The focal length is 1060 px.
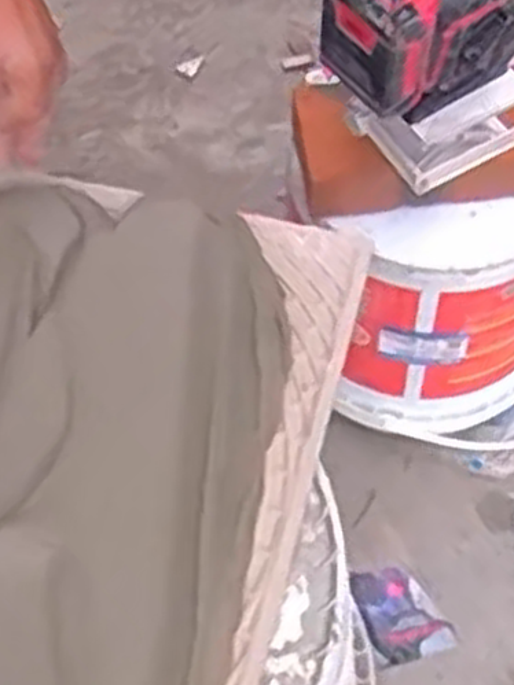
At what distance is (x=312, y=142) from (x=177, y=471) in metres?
0.31

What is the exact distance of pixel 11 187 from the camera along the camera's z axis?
63.5 cm

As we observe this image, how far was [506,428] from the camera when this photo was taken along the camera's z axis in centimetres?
99.5

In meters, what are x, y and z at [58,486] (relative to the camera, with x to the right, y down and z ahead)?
(-0.099, 0.071, 0.554)

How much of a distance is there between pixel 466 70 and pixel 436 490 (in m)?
0.45

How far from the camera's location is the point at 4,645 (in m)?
0.52

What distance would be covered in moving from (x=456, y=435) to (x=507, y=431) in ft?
0.17

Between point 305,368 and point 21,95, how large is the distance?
0.21 m

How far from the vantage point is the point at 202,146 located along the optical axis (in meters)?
1.18

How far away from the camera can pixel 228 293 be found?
0.59 metres

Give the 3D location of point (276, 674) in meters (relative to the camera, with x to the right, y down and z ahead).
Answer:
(0.010, 0.156, 0.530)

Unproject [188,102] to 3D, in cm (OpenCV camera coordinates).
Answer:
(-7.9, -27.8, 120.0)

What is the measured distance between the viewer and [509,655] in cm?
90.9

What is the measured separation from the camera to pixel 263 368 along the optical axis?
0.56 metres

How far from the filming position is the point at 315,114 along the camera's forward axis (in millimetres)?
766

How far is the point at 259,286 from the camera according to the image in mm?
587

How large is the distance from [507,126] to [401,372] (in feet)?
0.86
